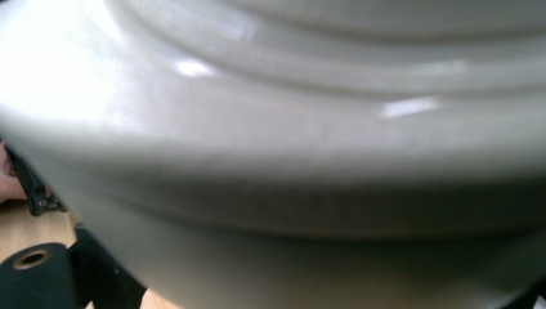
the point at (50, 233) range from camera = 295 millimeters
